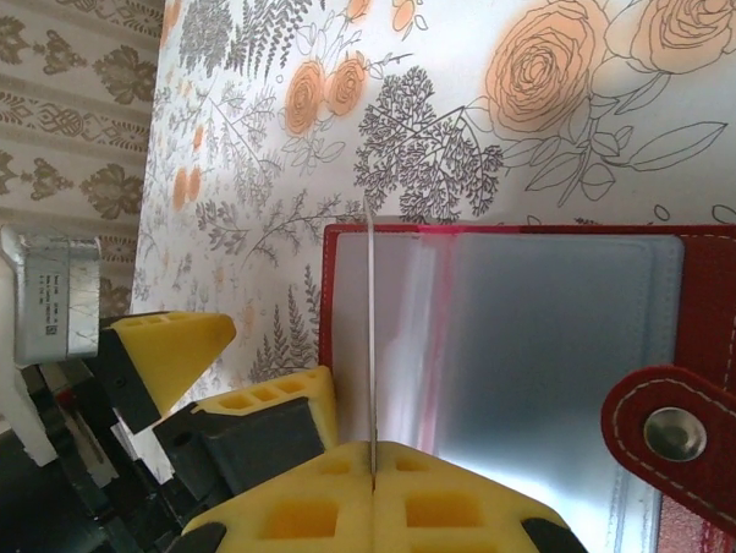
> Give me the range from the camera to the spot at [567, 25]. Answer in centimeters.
14 centimetres
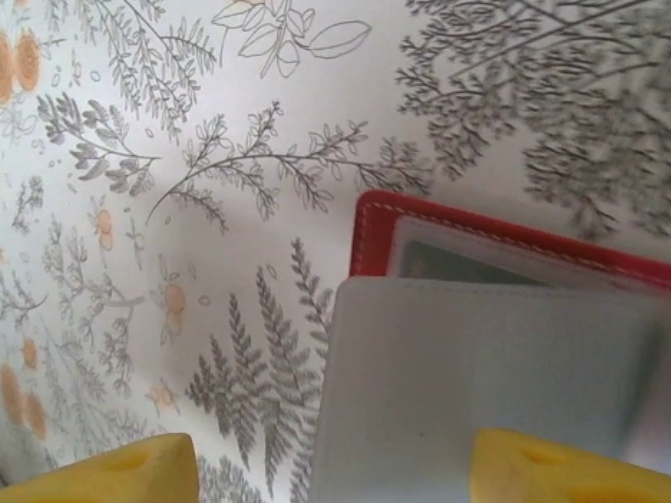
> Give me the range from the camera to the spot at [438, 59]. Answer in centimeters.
13 centimetres
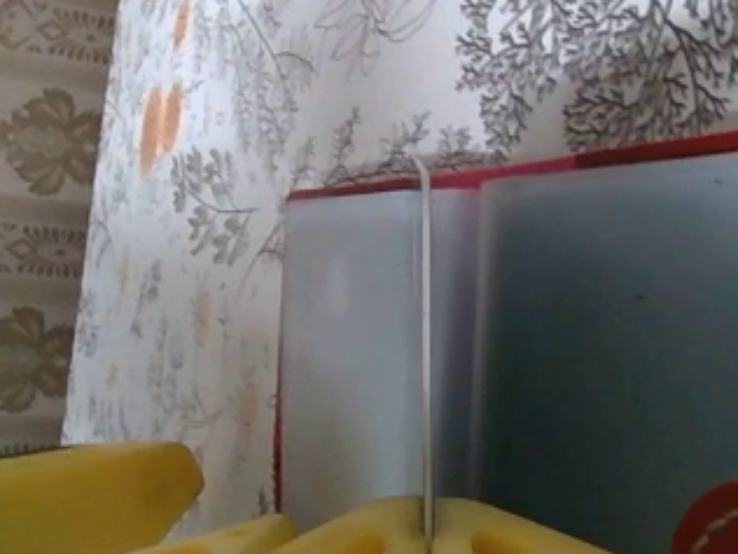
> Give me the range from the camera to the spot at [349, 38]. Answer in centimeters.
21 centimetres
